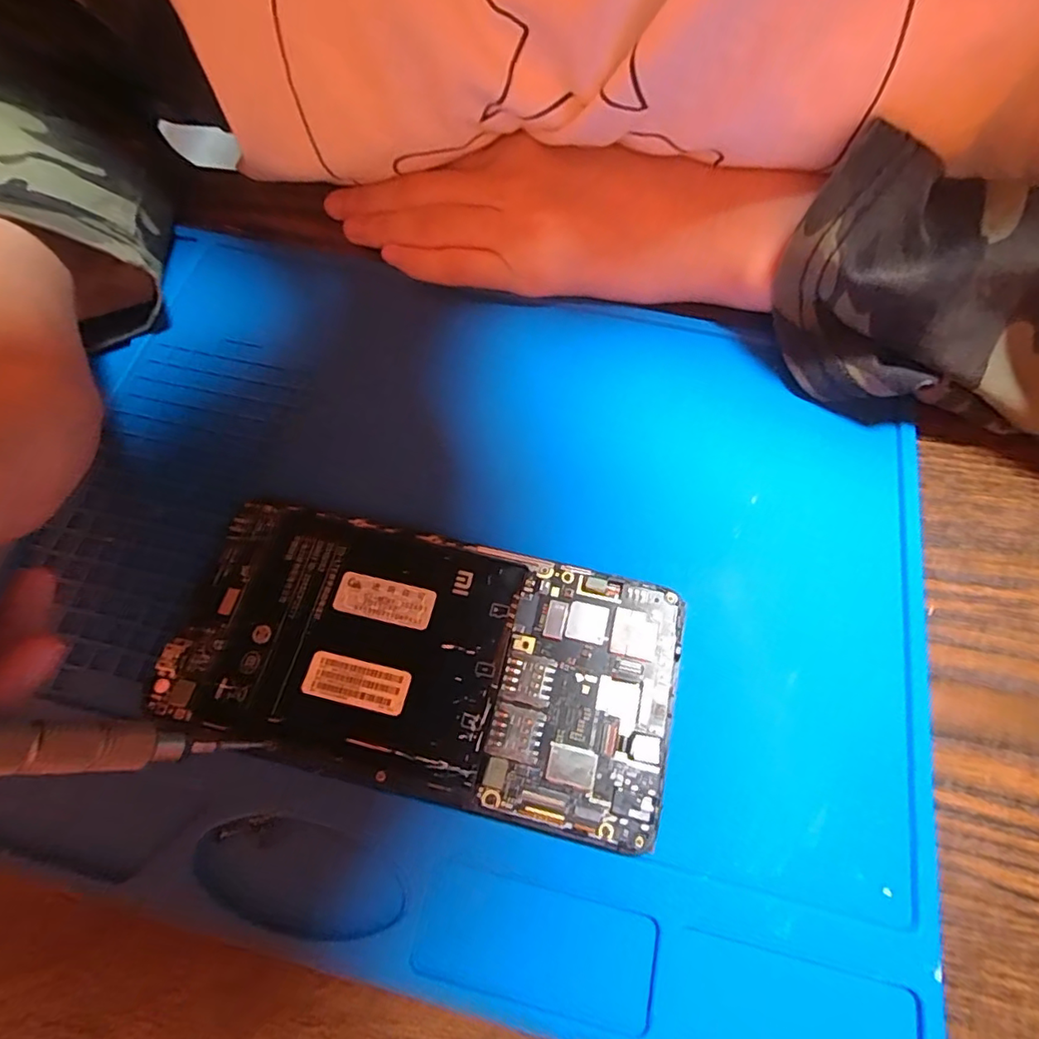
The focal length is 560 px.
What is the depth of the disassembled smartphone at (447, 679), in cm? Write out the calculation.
Edge pixels: (193, 600), (669, 732)
True size parallel to the image plane ~ 14.6 cm
Apparent size = sqrt((669 - 193)**2 + (732 - 600)**2) = 494 px
Depth = focal length * true size / apparent size = 560 * 14.6 / 494 = 16.6 cm
